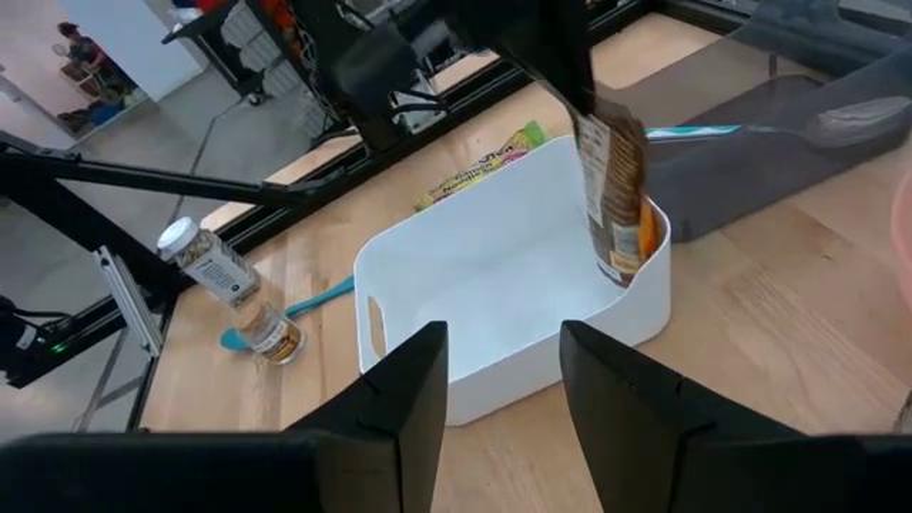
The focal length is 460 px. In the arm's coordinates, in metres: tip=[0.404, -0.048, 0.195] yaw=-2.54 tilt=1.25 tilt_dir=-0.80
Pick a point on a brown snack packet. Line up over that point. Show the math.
Brown snack packet: pixel (620, 201)
Where the gripper would land: below the picture
Offset right in the picture ≈ 0.043 m
Offset up in the picture ≈ 0.128 m
Picture right, in the arm's axes = (cos(yaw), sin(yaw)) = (cos(-2.54), sin(-2.54)) = (-0.824, -0.566)
Picture up, in the arm's axes = (-sin(yaw), cos(yaw)) = (0.566, -0.824)
Move = offset right * picture right + offset up * picture up = 0.043 * (-0.824, -0.566) + 0.128 * (0.566, -0.824) = (0.037, -0.130) m
Goal = tip + move = (0.404, -0.048) + (0.037, -0.130) = (0.441, -0.178) m
Length of the move = sqrt(0.037^2 + (-0.130)^2) = 0.135 m
Lined up before moving (within 0.02 m)? 0.135 >= 0.02, so no
